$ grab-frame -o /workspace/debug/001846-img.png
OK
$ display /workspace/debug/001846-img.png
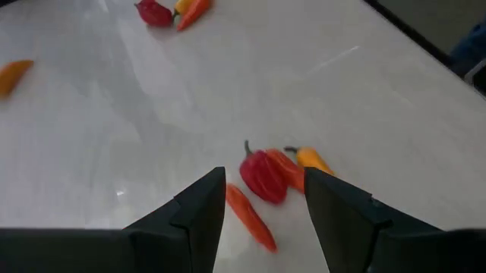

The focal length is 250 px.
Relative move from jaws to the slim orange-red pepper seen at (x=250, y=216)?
left 0.006 meters; down 0.051 meters; forward 0.042 meters
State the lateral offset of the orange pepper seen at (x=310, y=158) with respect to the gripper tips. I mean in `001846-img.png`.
right 0.037 meters
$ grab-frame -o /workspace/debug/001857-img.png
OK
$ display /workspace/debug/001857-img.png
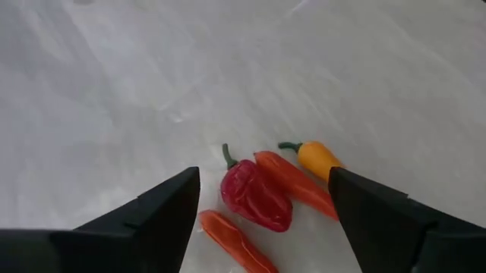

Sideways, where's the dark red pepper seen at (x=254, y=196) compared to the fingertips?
left 0.006 meters
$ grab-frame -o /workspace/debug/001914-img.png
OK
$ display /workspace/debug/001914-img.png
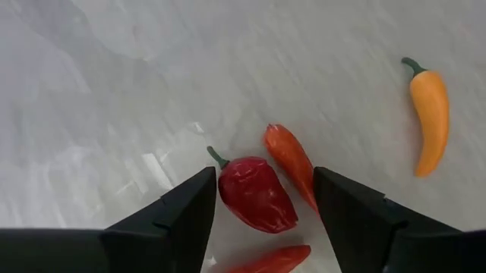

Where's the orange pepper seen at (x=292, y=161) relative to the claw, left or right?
right
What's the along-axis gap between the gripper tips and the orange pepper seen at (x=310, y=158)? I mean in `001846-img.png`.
0.066 meters
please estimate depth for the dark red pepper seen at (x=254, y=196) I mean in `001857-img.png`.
0.113 meters
